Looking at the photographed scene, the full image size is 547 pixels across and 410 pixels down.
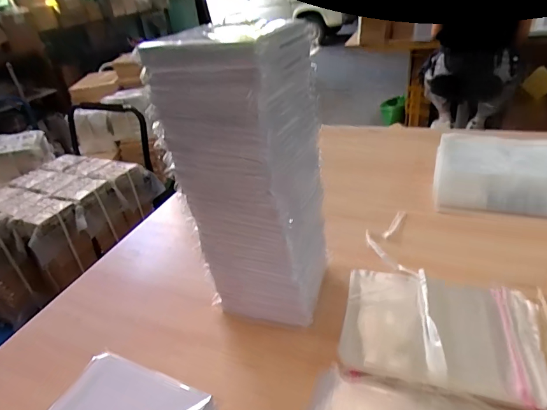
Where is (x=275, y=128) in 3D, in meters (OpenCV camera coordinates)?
(0.002, -0.088, 0.433)

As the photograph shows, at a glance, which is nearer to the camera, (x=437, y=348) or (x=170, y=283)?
(x=437, y=348)

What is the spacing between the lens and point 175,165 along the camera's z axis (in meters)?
0.508

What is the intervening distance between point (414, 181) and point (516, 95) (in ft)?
5.744

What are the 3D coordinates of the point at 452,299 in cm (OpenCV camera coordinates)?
(28.3, 15.0, 59.6)

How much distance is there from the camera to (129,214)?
1.596m

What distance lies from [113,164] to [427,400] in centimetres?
151.4

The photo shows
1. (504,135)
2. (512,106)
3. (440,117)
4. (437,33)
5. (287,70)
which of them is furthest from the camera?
(440,117)

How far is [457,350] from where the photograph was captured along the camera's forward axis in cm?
52.1

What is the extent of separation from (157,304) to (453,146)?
814mm

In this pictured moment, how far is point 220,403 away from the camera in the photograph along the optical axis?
54.9cm

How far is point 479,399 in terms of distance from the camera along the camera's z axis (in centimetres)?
46.4

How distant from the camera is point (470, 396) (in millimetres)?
467

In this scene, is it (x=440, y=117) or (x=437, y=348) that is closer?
(x=437, y=348)

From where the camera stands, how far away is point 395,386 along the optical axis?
19.19 inches

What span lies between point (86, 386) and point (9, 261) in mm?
1215

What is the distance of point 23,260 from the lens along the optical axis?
4.544 feet

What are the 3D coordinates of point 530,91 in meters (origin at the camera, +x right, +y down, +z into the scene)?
(1.487, -0.654, 2.176)

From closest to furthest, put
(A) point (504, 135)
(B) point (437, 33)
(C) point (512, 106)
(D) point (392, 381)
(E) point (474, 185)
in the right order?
(D) point (392, 381) → (E) point (474, 185) → (A) point (504, 135) → (B) point (437, 33) → (C) point (512, 106)

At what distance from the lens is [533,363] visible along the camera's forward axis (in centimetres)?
48.9

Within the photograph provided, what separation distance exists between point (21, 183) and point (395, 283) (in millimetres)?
1623

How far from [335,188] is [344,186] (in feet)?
0.084

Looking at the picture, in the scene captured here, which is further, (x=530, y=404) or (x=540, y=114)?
(x=540, y=114)
